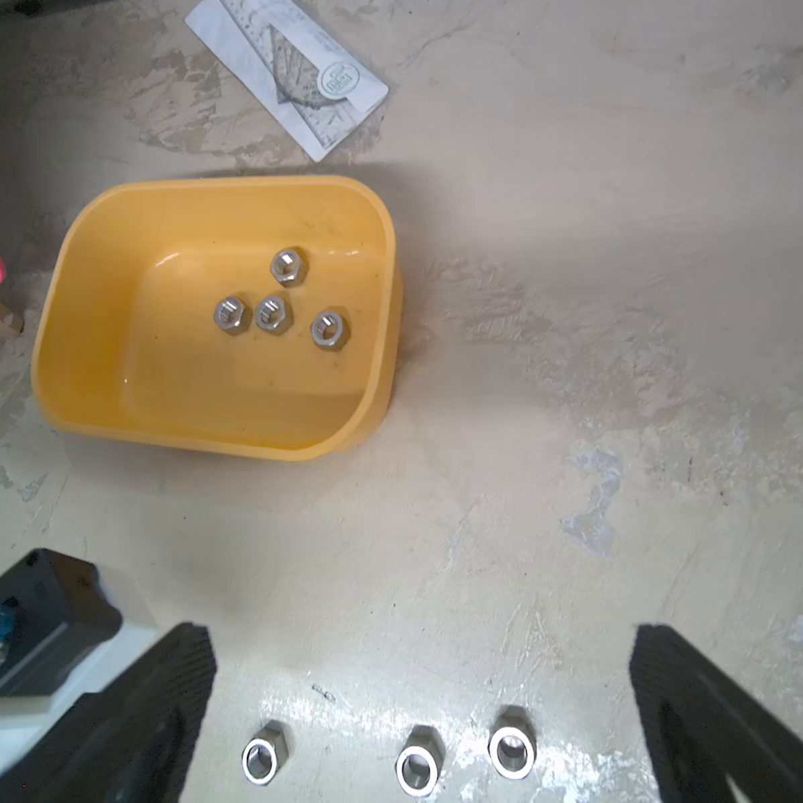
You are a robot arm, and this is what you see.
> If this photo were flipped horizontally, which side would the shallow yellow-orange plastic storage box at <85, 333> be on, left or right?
Right.
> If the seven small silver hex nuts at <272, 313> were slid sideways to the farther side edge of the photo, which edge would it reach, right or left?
Right.
